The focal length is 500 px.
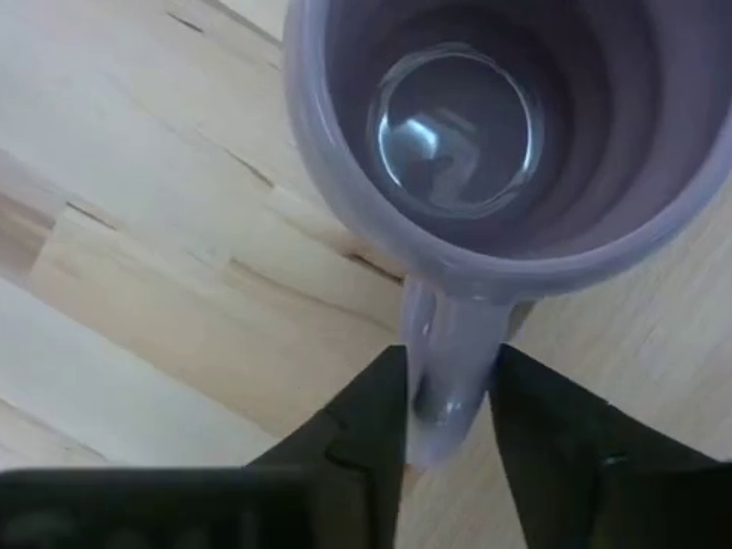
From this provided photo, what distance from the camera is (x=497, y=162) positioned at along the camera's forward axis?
159mm

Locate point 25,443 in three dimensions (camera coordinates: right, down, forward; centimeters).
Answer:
(-13.8, 6.8, 20.8)

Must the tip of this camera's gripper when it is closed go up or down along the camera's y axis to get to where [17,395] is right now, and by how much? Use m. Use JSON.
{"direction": "down", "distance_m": 0.029}

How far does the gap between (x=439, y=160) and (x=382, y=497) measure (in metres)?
0.117

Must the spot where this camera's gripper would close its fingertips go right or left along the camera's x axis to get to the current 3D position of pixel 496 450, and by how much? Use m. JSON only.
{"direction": "right", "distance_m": 0.023}

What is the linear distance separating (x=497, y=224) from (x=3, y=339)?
0.194 meters

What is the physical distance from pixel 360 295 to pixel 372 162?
0.055 m

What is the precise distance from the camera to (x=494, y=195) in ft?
0.524

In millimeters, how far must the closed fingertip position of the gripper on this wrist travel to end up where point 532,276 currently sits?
37

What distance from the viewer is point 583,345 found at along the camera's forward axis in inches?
5.74

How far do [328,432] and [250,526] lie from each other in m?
0.030

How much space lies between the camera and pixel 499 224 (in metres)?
0.154

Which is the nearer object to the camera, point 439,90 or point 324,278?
point 439,90

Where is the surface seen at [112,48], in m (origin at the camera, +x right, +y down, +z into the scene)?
(-0.092, -0.082, 0.186)

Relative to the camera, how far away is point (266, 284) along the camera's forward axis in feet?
0.638

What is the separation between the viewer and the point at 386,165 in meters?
0.162

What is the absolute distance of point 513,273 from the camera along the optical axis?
77mm

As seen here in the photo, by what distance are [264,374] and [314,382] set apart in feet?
0.066

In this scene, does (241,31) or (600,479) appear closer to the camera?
(600,479)

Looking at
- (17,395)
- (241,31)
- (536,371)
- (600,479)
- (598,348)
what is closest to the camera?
(600,479)

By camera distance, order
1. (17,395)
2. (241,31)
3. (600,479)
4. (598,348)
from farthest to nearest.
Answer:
(17,395) → (241,31) → (598,348) → (600,479)

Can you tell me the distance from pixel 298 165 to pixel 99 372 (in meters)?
0.114

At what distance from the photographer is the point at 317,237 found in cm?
19.1

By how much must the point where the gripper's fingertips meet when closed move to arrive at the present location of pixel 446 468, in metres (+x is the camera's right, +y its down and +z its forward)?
(0.007, 0.042, 0.045)

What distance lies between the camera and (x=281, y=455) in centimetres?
6.3

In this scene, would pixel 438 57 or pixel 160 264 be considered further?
pixel 160 264

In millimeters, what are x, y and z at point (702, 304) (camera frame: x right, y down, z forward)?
(102, 9, 142)
